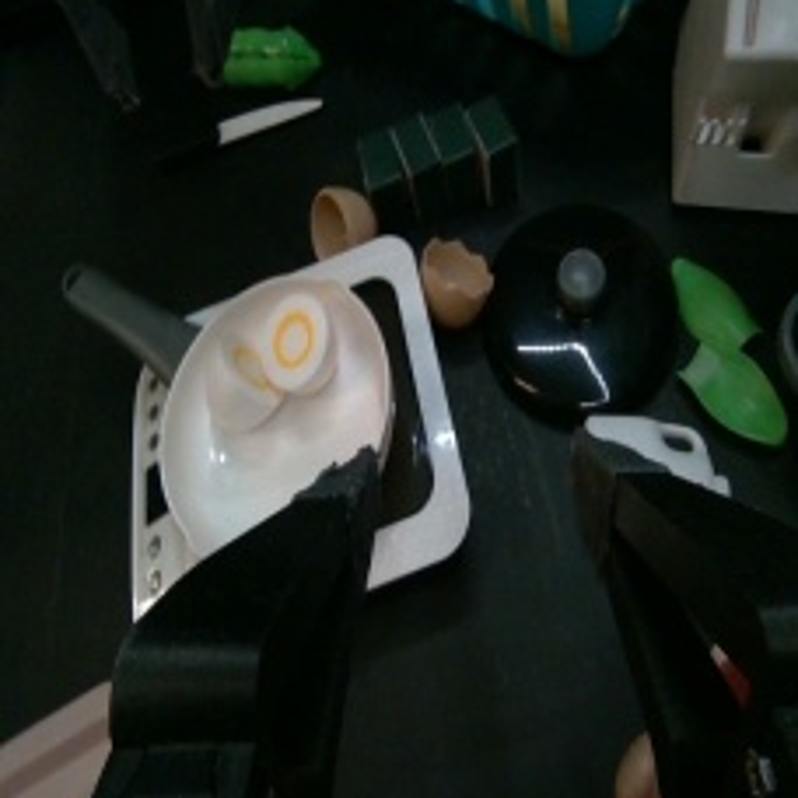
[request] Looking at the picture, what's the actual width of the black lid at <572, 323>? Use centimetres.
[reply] around 10.5 centimeters
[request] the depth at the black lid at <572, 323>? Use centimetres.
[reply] around 29.9 centimeters
